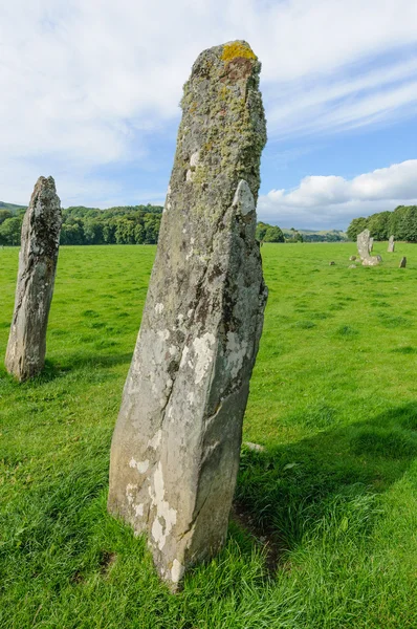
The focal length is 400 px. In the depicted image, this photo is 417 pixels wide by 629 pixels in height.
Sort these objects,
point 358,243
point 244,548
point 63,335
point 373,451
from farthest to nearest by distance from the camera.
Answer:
point 358,243 → point 63,335 → point 373,451 → point 244,548

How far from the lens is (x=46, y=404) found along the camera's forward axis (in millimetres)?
8102

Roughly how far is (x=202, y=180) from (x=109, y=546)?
375 centimetres

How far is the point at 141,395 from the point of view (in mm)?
4145

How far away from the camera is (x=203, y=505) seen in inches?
144

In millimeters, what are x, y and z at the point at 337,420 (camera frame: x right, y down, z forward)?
(2427, 1994, 7461)

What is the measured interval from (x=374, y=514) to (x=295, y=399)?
4018 millimetres

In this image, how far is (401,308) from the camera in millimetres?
17391

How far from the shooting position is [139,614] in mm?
3355

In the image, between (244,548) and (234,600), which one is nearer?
(234,600)

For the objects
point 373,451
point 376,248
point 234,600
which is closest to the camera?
point 234,600

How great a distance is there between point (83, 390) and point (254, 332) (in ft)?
20.7

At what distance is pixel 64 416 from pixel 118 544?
13.1 feet

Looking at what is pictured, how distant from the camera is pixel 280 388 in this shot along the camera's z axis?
929 cm

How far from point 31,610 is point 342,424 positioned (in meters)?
5.58

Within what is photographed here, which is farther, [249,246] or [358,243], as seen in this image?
[358,243]

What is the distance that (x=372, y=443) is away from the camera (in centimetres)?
639

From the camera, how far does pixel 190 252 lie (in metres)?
3.77

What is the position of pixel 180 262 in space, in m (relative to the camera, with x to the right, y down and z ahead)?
(-0.27, -0.50, 3.87)

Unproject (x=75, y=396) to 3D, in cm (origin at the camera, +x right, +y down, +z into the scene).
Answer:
(-285, 177, 856)

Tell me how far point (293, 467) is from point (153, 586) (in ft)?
8.37

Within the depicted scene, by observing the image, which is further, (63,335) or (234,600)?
(63,335)

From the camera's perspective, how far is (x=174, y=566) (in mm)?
3635
